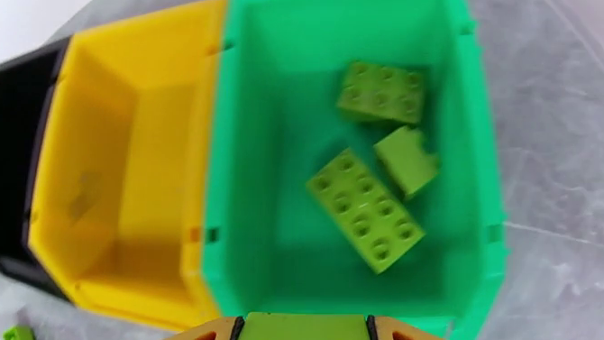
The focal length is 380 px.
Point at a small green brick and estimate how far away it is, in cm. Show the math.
Position in the image: (375, 222)
Edge pixels: (327, 164), (401, 254)
Span in the image = sqrt((401 - 327)**2 + (254 - 164)**2) = 117 px
Real span ~ 6.2 cm
Distance = focal length * real span / span in the image = 380 * 6.2 / 117 = 20.1 cm
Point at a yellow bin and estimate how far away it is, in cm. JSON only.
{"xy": [116, 206], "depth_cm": 24.6}
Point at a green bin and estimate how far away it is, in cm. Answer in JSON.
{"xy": [277, 256], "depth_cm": 21.6}
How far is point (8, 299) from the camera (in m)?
0.262
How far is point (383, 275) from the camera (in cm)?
20.1
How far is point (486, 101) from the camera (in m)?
0.143
